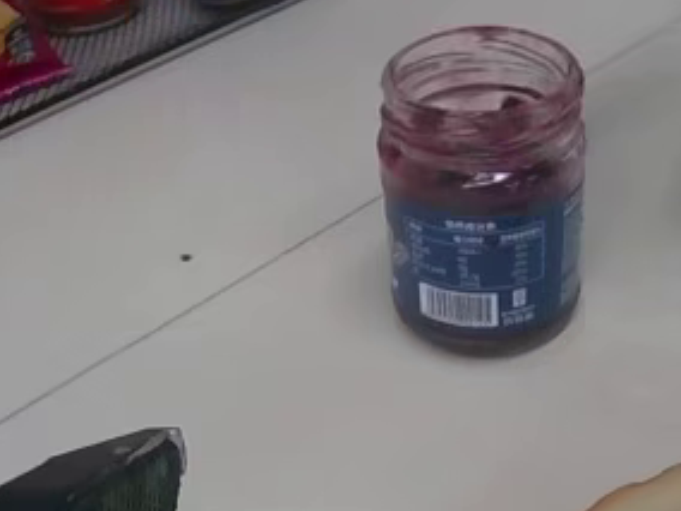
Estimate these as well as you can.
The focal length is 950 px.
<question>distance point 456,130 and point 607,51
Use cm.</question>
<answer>22.9 cm</answer>
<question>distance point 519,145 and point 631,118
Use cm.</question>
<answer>16.3 cm</answer>
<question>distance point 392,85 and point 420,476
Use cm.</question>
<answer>10.3 cm</answer>
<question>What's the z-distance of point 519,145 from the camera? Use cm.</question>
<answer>24.7 cm</answer>
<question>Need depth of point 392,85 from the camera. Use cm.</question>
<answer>25.1 cm</answer>
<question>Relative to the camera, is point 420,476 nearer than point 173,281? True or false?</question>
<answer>True</answer>
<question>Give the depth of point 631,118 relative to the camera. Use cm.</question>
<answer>39.0 cm</answer>
